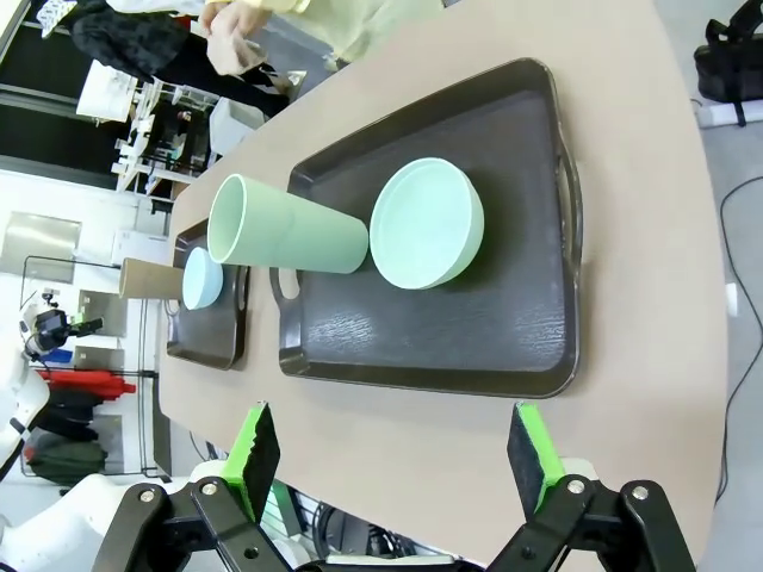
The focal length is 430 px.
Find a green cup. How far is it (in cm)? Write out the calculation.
Pixel: (286, 234)
Opposite edges: (285, 268), (291, 194)
Size in pixels = √((291 − 285)² + (268 − 194)²) = 74 px
True size ≈ 7.4 cm
Depth = focal length × true size / size in pixels = 430 × 7.4 / 74 = 43.0 cm
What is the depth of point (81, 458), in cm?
313.4
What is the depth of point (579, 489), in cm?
9.1
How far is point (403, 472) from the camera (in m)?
0.418
